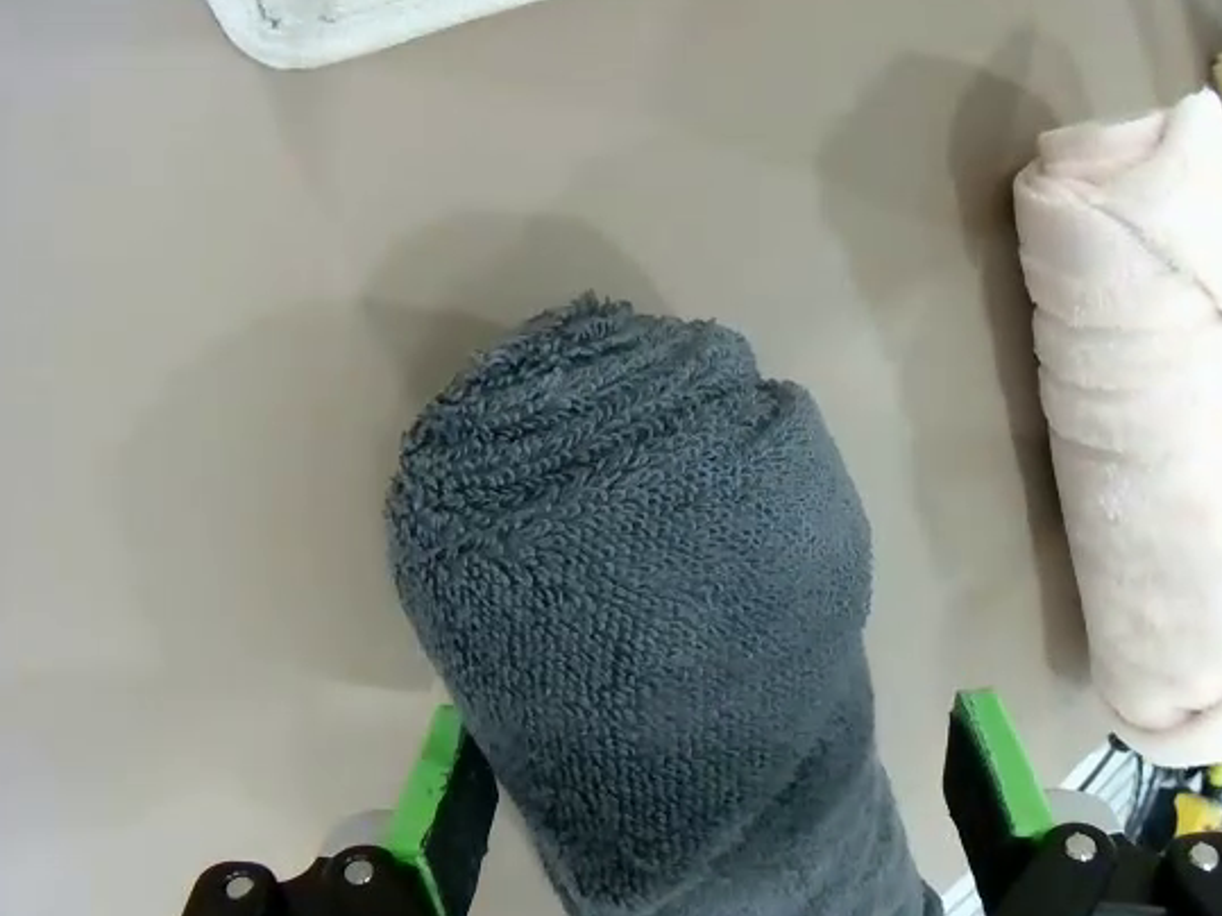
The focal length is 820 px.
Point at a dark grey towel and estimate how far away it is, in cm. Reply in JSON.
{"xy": [629, 531], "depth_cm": 10.5}
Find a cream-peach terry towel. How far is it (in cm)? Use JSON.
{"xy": [1164, 363], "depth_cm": 18.5}
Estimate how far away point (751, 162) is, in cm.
17.6
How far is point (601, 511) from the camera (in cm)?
10.5
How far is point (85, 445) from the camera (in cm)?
12.0
